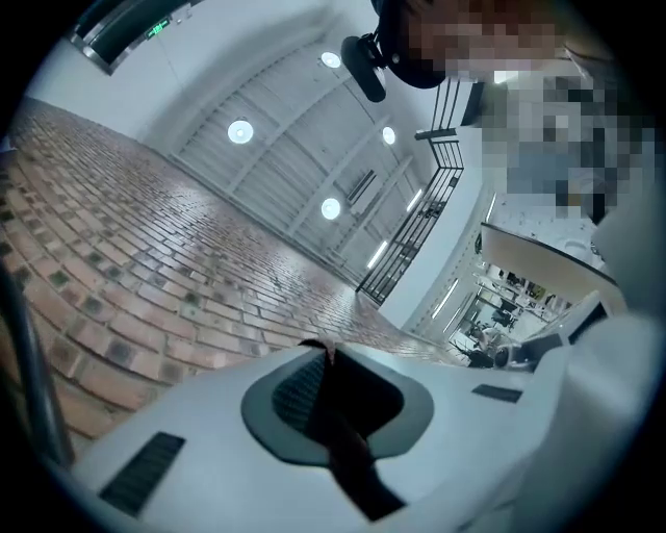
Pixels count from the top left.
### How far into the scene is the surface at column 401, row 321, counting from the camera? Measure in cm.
281 centimeters

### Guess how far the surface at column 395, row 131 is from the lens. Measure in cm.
421 centimeters

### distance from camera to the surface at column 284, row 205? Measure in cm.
407 centimeters

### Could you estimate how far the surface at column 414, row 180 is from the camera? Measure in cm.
567 centimeters

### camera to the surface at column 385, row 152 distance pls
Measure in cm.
480 centimeters

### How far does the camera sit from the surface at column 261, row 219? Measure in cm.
369 centimeters

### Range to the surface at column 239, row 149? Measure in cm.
290 centimeters

